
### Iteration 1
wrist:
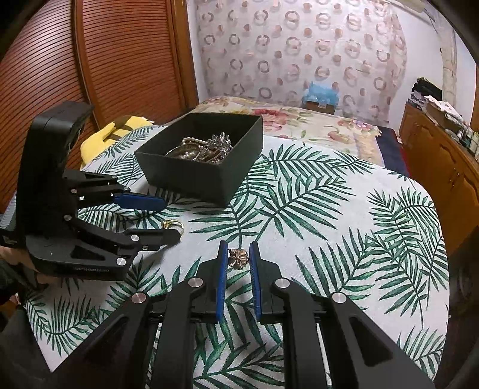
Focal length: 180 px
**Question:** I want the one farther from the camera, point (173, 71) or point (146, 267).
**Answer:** point (173, 71)

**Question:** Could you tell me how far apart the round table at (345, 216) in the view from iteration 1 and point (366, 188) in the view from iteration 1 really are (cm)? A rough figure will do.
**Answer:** 7 cm

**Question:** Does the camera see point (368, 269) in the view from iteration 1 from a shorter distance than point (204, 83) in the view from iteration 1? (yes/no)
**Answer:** yes


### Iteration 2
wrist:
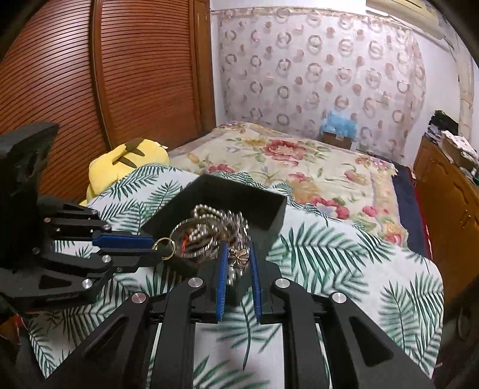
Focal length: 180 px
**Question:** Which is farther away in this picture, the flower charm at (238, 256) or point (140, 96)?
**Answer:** point (140, 96)

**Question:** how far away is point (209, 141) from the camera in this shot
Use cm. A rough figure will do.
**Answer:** 111 cm


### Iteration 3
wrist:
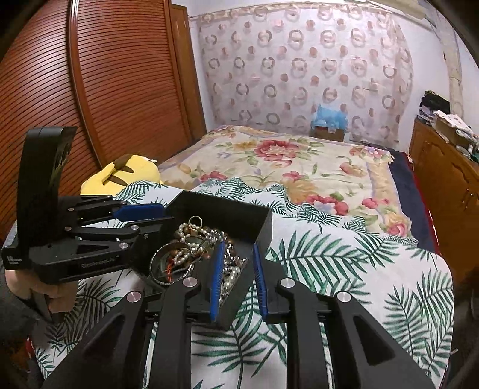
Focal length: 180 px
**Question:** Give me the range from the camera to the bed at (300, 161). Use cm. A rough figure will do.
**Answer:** 95 cm

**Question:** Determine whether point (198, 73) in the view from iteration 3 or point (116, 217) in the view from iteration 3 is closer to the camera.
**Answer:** point (116, 217) in the view from iteration 3

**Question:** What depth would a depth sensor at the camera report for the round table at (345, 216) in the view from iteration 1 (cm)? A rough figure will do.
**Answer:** 18 cm


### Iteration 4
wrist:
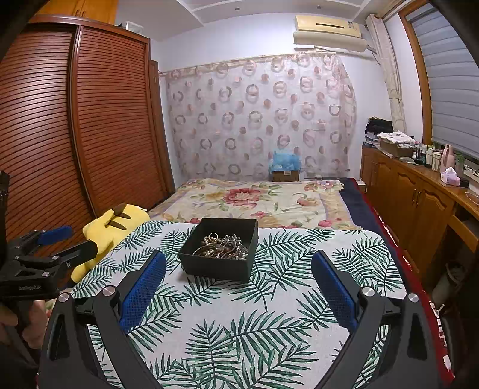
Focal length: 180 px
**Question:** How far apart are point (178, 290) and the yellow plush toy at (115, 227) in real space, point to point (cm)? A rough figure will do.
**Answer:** 58 cm

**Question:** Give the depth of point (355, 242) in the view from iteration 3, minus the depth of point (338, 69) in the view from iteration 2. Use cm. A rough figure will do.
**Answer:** -107 cm

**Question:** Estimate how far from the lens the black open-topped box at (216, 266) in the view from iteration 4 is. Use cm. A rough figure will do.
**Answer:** 30 cm

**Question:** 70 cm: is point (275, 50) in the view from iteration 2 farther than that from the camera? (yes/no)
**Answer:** yes

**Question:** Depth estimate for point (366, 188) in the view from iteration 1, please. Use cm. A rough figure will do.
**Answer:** 20 cm

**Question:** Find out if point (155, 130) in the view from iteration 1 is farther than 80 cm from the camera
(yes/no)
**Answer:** no

